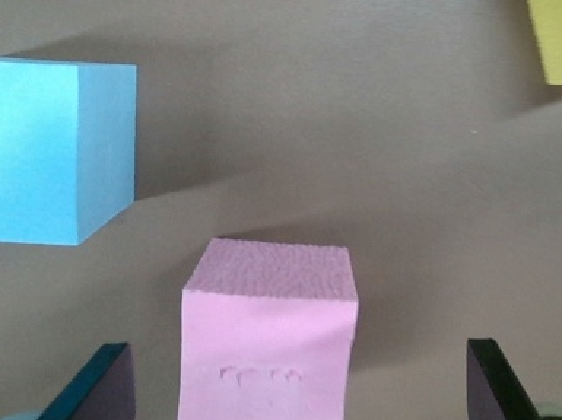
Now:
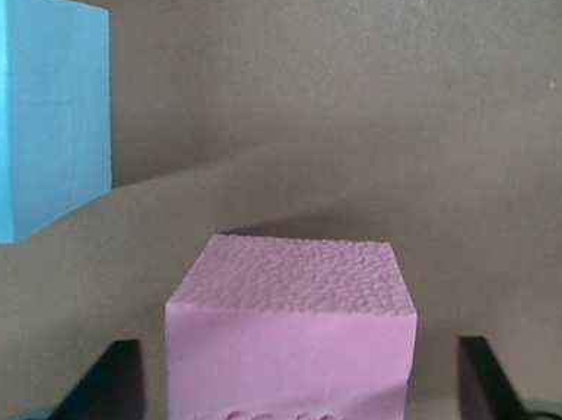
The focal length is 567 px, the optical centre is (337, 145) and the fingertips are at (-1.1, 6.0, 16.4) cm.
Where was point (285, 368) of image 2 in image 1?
[265, 337]
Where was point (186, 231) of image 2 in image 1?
[191, 234]
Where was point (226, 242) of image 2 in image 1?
[222, 244]
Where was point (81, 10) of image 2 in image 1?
[119, 71]
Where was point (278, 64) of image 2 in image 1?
[265, 110]
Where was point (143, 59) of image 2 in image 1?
[162, 103]
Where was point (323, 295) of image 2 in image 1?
[293, 286]
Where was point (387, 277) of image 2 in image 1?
[341, 274]
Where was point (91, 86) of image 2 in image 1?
[124, 126]
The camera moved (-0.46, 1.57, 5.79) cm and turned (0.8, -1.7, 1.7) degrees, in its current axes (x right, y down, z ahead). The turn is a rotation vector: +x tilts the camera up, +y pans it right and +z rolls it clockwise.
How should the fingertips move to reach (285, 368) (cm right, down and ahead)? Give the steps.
In image 1: (265, 337)
Lens distortion: small, but there's too little parallax to triangulate reliably
Depth: about 13.5 cm
Right of the camera = (x - centre x) * depth / focal length = (285 - 337) * 13.5 / 567 = -1.2 cm
Down from the camera = (y - centre y) * depth / focal length = (368 - 145) * 13.5 / 567 = 5.3 cm
Offset = (right, down, depth) - fingertips = (-1.2, 5.3, 13.5) - (-1.1, 6.0, 16.4) = (-0.1, -0.7, -2.9) cm
Is that point where the fingertips would close? maybe
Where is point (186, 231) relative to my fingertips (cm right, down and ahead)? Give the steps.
In image 1: (191, 234)
Lens distortion: small
Corrected for the turn = (191, 234) rotated by (-0.8, 1.7, -1.7) degrees = (211, 245)
Shift in x = 211 - 186 = 25 px
Pixels from centre = 211 - 337 = -126 px
Depth = (focal length * move right - pixels from centre * move ahead) / shift = (567 * (-0.46) - (-126) * 5.79) / 25 = (-260.82 - (-729.54)) / 25 = 468.72 / 25 = 18.7 cm
Right of the camera = (x - centre x) * depth / focal length = (186 - 337) * 18.7 / 567 = -5.0 cm
Down from the camera = (y - centre y) * depth / focal length = (231 - 145) * 18.7 / 567 = 2.8 cm
Offset = (right, down, depth) - fingertips = (-5.0, 2.8, 18.7) - (-1.1, 6.0, 16.4) = (-3.9, -3.2, 2.3) cm
Is that point where the fingertips would close? no
